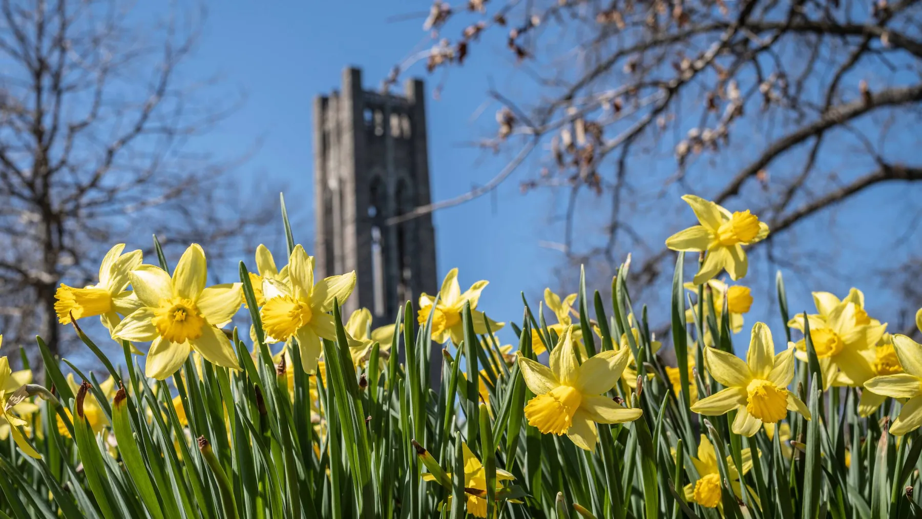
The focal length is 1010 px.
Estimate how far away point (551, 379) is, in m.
0.65
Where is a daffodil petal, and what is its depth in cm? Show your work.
Location: (608, 410)
Endpoints: (580, 403), (639, 417)
Size in the image = √((639 - 580)² + (417 - 403)²) = 61 px
True size ≈ 3.8 cm
Depth = focal length · true size / size in the image = 1010 · 3.8 / 61 = 62.9 cm
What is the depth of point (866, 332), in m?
0.81
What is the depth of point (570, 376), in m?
0.64
